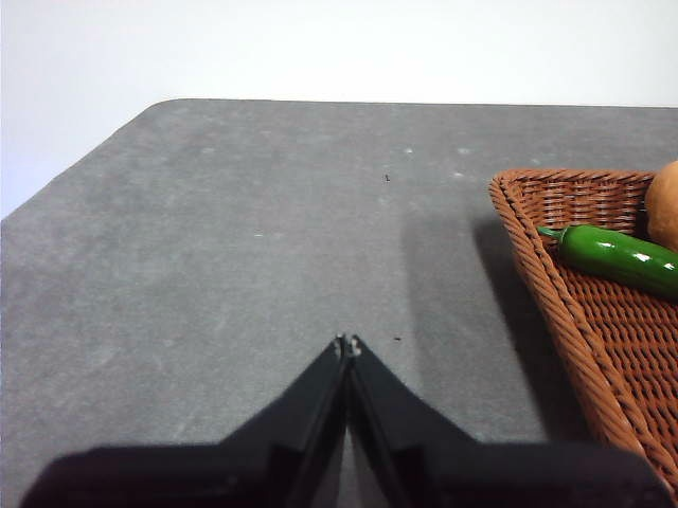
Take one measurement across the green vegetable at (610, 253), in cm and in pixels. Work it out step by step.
Physical span ≈ 3.1 cm
Endpoints: (603, 277), (618, 231)
Span in pixels = √((618 - 603)² + (277 - 231)²) = 48 px
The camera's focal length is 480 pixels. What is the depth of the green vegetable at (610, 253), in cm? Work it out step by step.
Distance = focal length × physical span / span in pixels = 480 × 3.1 / 48 = 31.0 cm
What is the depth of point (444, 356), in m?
0.288
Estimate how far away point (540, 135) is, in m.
0.618
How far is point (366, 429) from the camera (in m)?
0.093
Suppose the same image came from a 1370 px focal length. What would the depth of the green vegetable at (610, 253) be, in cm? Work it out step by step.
Distance = focal length × physical span / span in pixels = 1370 × 3.1 / 48 = 88.5 cm
